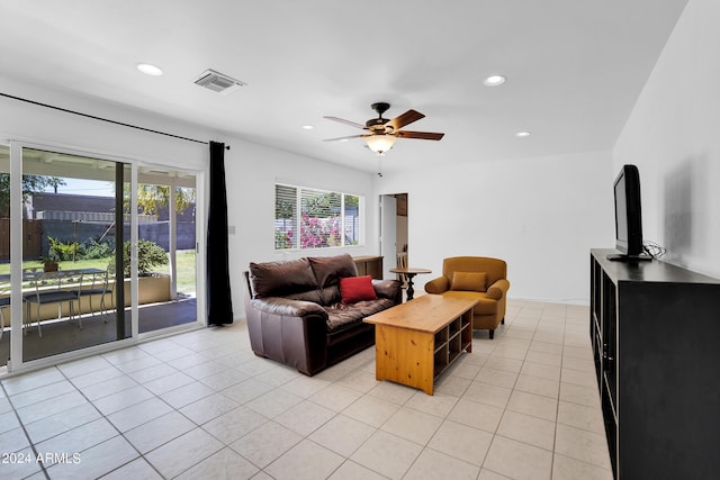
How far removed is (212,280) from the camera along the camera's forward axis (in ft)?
14.5

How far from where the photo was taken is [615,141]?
4855 mm

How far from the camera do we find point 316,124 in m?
4.14

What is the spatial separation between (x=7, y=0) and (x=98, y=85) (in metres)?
1.17

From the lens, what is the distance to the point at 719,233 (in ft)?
5.36

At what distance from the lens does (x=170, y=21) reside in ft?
7.02

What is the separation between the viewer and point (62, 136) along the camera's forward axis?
10.6 feet

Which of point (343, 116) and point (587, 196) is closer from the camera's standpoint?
point (343, 116)

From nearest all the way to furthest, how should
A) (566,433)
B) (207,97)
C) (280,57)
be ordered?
(566,433)
(280,57)
(207,97)

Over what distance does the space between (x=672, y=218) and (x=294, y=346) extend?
300 cm

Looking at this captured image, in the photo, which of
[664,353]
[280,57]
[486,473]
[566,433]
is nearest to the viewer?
[664,353]

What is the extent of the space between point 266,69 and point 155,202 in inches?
112

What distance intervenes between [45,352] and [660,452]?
470 cm

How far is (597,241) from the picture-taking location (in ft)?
18.1

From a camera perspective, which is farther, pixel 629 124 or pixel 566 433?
pixel 629 124

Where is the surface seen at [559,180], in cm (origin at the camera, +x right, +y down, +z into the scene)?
(336, -100, 573)

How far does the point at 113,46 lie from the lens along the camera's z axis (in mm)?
2424

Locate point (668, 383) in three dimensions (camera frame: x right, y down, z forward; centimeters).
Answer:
(126, 59, 139)

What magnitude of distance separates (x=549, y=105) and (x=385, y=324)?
111 inches

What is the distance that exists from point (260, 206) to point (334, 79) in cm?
271

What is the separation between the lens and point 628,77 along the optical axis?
9.45 ft

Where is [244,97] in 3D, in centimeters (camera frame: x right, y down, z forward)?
(-113, -140, 333)

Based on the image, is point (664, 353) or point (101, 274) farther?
point (101, 274)
